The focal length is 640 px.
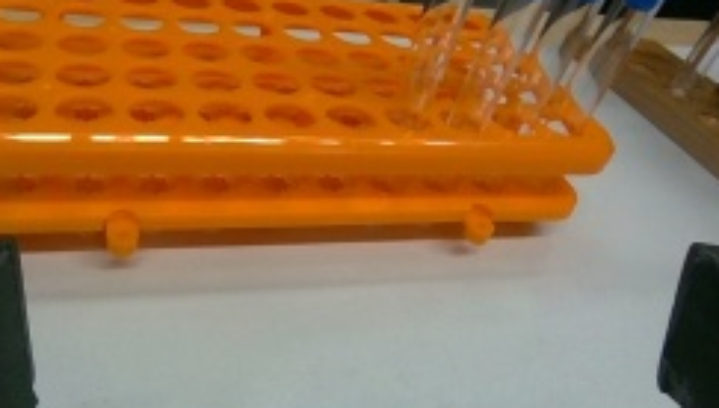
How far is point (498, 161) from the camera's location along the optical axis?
0.805ft

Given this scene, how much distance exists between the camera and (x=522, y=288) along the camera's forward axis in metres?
0.26

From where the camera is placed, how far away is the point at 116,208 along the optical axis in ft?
0.67

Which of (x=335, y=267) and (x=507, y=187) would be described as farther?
(x=507, y=187)

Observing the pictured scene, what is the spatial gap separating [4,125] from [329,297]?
12.0 cm

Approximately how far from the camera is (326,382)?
0.20m

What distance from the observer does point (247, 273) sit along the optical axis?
0.742 feet

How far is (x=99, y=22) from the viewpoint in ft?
0.81

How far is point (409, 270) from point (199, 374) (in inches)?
3.73

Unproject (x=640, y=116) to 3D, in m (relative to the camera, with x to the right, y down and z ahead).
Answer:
(0.169, -0.052, 0.415)

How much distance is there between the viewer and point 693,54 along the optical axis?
0.42m

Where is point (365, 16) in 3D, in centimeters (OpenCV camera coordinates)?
(0.2, -8.7, 30.7)

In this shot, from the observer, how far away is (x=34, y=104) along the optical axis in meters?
0.19

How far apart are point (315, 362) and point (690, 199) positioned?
0.782ft

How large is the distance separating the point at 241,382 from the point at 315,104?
10.1 cm

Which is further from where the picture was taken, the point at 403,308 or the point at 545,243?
the point at 545,243

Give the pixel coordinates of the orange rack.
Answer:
(250, 93)

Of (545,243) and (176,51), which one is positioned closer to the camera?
(176,51)
